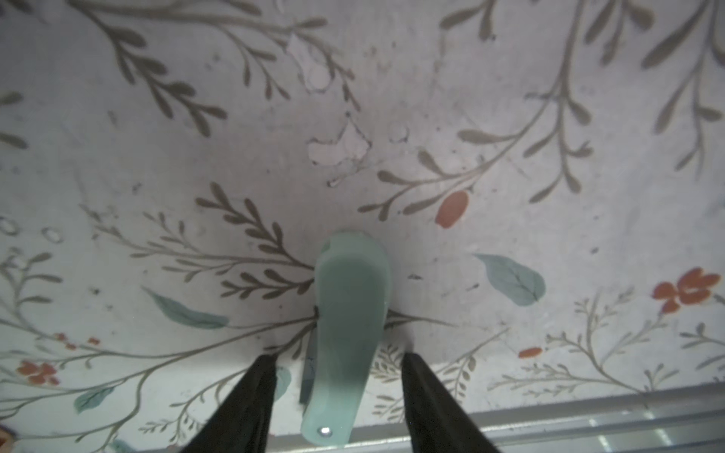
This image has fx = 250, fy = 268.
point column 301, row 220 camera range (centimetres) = 7.0
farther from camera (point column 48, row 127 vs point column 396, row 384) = point column 396, row 384
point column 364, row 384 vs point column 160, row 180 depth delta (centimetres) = 2.5
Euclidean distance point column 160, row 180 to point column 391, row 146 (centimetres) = 5.9
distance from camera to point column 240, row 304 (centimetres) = 8.3
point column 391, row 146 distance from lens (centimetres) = 6.3
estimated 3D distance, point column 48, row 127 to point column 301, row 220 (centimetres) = 6.3
